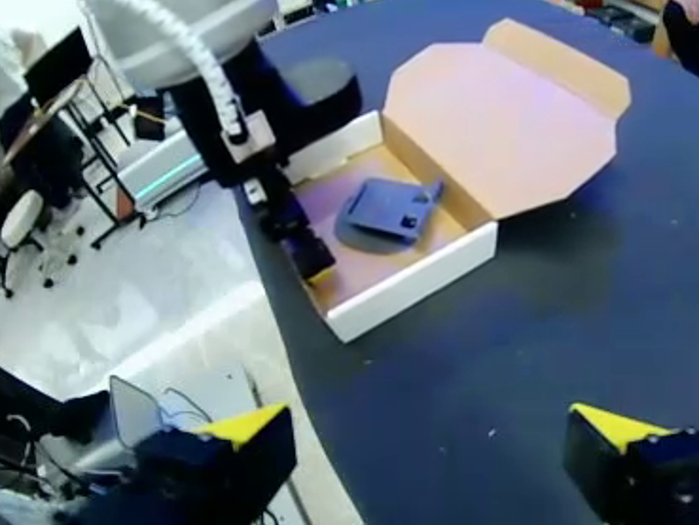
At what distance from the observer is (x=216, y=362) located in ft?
3.96

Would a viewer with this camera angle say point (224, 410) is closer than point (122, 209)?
Yes

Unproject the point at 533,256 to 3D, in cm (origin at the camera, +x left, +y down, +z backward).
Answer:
(-15.0, -0.4, -30.1)

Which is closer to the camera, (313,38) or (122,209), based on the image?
(313,38)

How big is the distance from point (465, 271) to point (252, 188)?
0.17 meters

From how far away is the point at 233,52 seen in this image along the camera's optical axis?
0.587ft

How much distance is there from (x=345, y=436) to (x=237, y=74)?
0.24 m

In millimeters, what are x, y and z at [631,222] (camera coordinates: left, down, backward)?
(-252, -36, -291)

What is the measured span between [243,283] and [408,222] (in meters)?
1.14

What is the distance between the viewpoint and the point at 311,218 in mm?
387

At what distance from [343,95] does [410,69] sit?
0.20 meters

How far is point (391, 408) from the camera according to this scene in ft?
0.86

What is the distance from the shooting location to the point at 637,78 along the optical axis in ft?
1.37

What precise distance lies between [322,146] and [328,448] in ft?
0.94

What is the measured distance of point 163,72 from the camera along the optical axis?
0.16 m

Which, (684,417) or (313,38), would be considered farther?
(313,38)

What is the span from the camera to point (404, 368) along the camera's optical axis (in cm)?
27.8

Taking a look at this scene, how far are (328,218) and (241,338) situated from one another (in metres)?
0.97

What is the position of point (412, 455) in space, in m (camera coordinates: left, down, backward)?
(-0.037, 0.129, -0.240)

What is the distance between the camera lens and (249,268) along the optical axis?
1.42 meters

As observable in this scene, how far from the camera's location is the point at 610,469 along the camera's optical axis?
0.07m

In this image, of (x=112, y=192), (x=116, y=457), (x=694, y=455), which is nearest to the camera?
(x=694, y=455)

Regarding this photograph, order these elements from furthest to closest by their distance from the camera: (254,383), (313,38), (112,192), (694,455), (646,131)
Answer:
(112,192), (254,383), (313,38), (646,131), (694,455)
